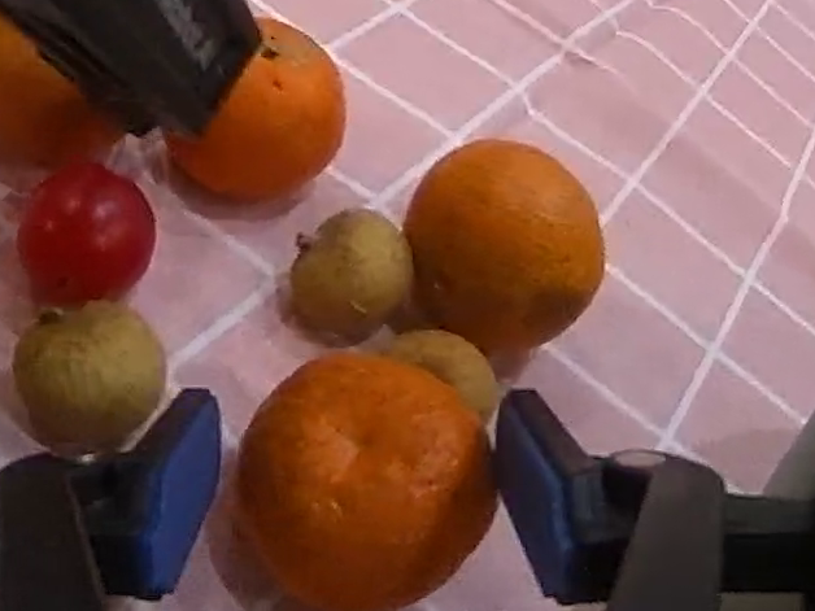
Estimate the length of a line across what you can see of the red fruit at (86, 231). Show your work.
Physical size ≈ 2.9 cm
Edge pixels: (17, 241), (155, 222)
Size in the image = √((155 − 17)² + (241 − 222)²) = 139 px
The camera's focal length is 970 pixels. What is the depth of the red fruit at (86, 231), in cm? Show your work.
Depth = focal length × physical size ÷ size in the image = 970 × 2.9 ÷ 139 = 20.2 cm
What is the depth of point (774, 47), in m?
0.393
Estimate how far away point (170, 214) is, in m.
0.222
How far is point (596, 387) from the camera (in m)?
0.230
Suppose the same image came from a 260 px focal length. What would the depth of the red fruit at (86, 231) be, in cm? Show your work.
Depth = focal length × physical size ÷ size in the image = 260 × 2.9 ÷ 139 = 5.4 cm
